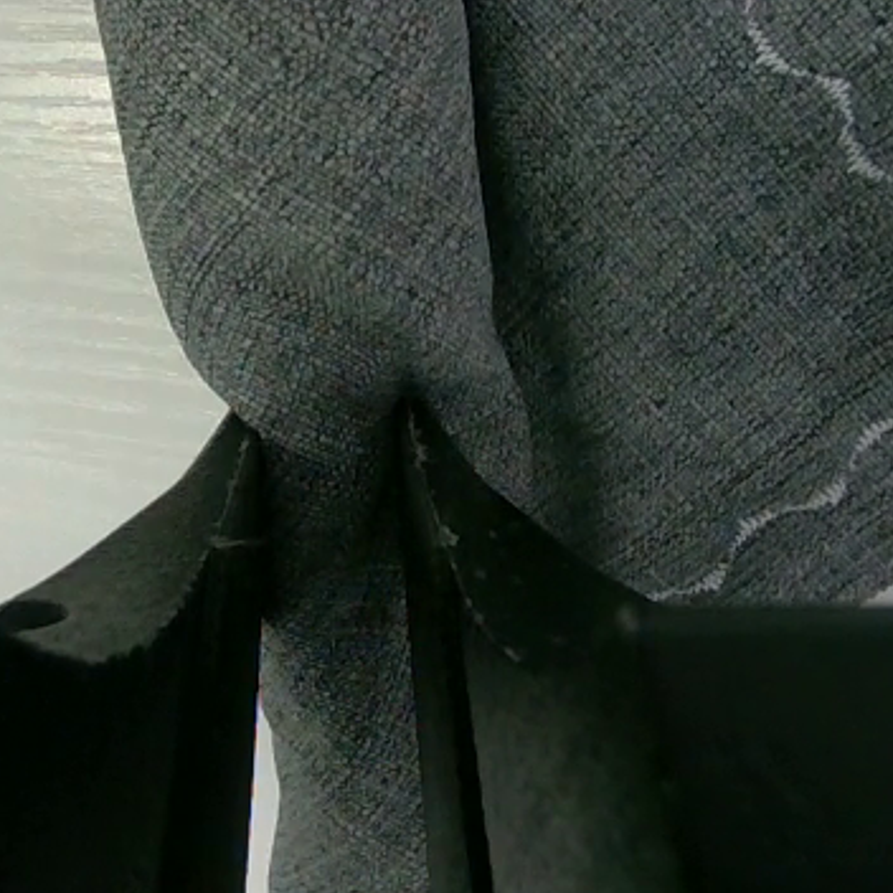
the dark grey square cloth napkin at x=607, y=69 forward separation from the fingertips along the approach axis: 2.3 centimetres
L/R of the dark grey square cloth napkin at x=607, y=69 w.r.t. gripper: right
